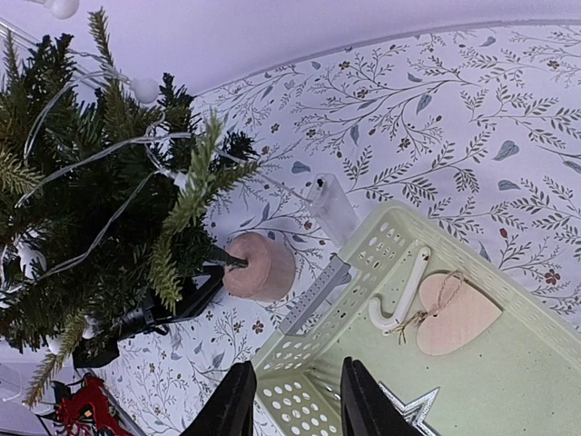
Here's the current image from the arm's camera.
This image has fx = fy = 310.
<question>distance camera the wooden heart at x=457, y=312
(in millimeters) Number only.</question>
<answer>237</answer>
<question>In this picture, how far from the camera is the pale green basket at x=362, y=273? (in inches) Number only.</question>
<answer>10.3</answer>
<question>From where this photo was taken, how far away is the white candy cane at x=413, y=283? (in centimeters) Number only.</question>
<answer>26.8</answer>
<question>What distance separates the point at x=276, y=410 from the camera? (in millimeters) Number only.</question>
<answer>234</answer>
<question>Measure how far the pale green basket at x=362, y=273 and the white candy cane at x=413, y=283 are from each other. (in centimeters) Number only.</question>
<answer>5.3</answer>
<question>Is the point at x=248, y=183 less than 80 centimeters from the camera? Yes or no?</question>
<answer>yes</answer>
